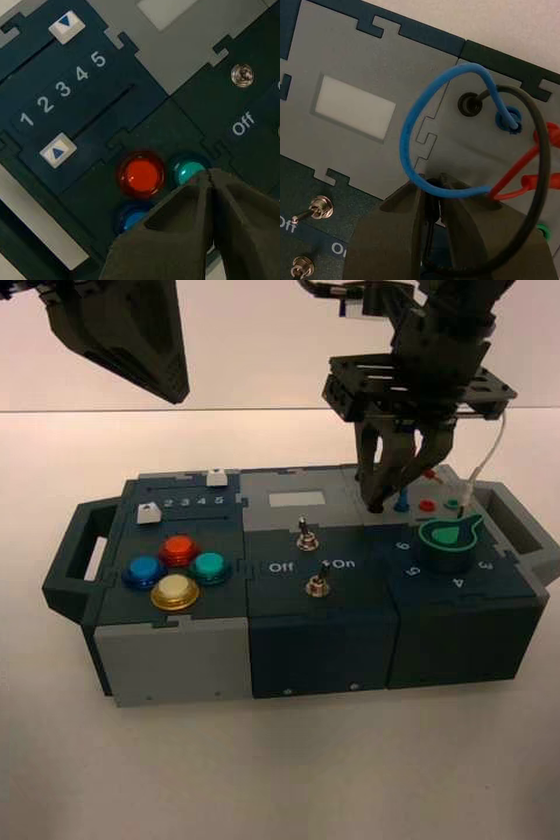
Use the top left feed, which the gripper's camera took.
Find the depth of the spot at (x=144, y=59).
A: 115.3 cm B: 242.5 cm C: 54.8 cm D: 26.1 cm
D
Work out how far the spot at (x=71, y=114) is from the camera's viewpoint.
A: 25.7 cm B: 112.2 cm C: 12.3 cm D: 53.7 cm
A
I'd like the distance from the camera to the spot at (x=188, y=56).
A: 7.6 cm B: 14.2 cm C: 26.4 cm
C
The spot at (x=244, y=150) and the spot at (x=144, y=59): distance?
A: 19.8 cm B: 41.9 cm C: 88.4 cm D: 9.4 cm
D
